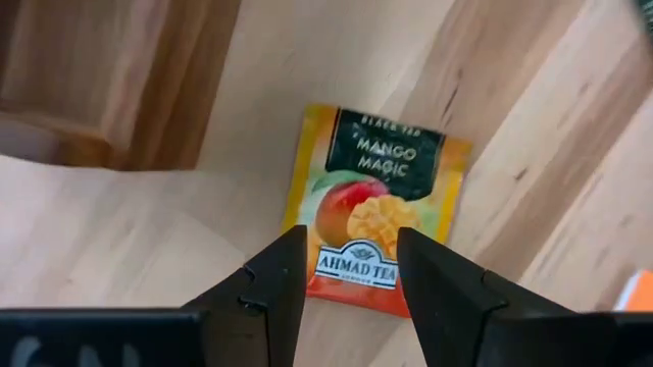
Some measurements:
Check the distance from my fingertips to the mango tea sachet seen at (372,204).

about 23 mm

